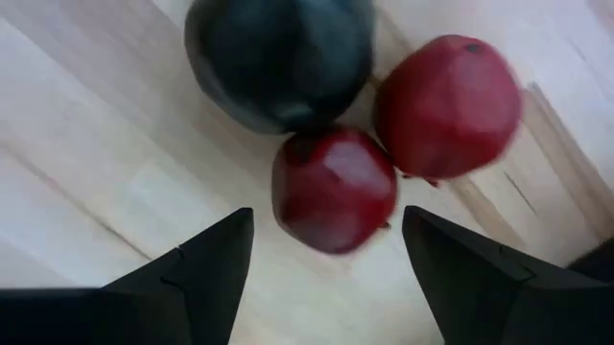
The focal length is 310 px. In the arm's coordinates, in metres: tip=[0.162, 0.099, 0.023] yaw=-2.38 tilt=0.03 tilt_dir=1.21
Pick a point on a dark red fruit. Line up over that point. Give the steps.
Dark red fruit: pixel (333, 171)
Going straight down, the gripper lands at: (335, 223)
Error right in the image ≈ -0.003 m
Error up in the image ≈ 0.022 m
Image right, in the arm's axes = (cos(yaw), sin(yaw)) = (cos(-2.38), sin(-2.38)) = (-0.724, -0.690)
Image up, in the arm's axes = (-sin(yaw), cos(yaw)) = (0.690, -0.724)
Move = error right · image right + error up · image up = -0.003 · (-0.724, -0.690) + 0.022 · (0.690, -0.724) = (0.017, -0.014) m
New position = tip + move = (0.162, 0.099) + (0.017, -0.014) = (0.179, 0.085) m
Distance to move = √(0.017² + (-0.014)²) = 0.022 m
Lined up before moving (within 0.02 m)? 0.022 ≥ 0.02, so no
